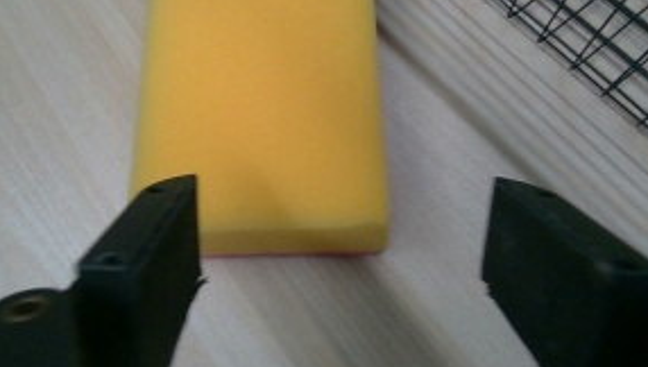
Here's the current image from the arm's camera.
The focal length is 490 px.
Input: What depth does the camera see pixel (66, 127) at?
Output: The image puts pixel (66, 127) at a depth of 0.170 metres.
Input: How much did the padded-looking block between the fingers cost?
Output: The photo can't show what it cost, so I can't tell.
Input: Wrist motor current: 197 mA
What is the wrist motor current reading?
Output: The wrist motor current is 197 mA.
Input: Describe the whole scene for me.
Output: A yellow block with rounded edges and a thin reddish underside lies on a pale, wood-grained surface. Two black gripper fingers reach in from the lower left and lower right. Part of a black wire mesh shows in the top right corner.
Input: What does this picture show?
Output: It shows a yellow, soft-looking block on a light wood-grained surface, with black gripper fingers on either side and some black wire mesh in a corner.
Input: How much further away from here is the sponge near (263, 71) than pixel (19, 334)?
Output: Depth-wise, the sponge near (263, 71) exceeds pixel (19, 334) by 0.080 metres.
